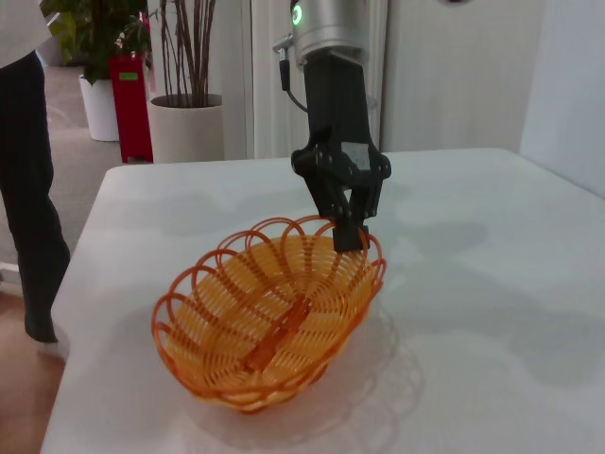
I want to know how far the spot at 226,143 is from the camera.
6.8 feet.
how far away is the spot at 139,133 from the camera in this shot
8.5 feet.
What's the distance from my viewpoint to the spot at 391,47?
5.1 feet.
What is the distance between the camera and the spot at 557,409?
1.1 feet.
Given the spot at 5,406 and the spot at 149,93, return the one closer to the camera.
The spot at 5,406.
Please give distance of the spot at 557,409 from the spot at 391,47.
4.4 feet.
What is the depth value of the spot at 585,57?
2.3 feet.
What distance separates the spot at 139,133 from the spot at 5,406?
5.1 feet.
